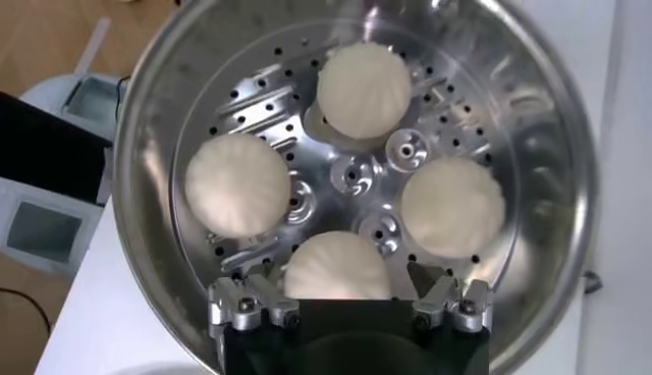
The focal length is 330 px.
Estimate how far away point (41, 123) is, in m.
0.714
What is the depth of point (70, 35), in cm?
123.1
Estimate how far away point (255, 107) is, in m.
0.279
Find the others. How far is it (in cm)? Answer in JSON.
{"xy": [365, 88], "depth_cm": 24.7}
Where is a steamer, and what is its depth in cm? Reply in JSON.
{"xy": [143, 132], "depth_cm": 21.2}
